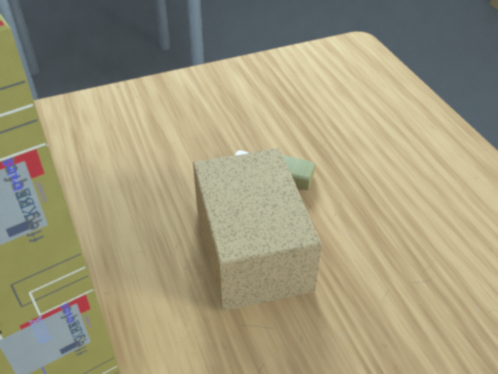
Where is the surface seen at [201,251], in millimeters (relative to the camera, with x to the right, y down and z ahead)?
(-27, 37, 329)

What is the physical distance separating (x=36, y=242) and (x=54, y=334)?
0.04 meters

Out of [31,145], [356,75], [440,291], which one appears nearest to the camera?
[31,145]

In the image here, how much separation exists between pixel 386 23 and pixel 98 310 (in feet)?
5.84

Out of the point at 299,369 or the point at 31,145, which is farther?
the point at 299,369

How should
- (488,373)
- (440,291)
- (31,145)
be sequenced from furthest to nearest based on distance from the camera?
(440,291)
(488,373)
(31,145)

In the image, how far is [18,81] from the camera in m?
0.13

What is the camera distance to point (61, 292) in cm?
18.5

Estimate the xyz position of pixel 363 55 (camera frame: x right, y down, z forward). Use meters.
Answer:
(0.095, -0.109, 0.478)

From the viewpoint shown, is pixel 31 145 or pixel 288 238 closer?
pixel 31 145

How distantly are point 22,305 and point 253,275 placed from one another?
0.13m

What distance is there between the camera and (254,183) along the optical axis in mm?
310

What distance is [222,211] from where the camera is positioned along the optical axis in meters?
0.29

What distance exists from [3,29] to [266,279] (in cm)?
19.4

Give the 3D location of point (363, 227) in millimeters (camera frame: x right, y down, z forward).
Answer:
(68, 24, 342)

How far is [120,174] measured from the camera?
375 millimetres

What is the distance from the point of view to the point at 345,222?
34.5 cm

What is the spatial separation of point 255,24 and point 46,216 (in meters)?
1.74

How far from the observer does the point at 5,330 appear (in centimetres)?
18.1

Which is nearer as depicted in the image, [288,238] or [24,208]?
[24,208]

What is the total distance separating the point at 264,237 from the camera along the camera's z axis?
0.28 m

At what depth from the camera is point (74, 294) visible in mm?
189
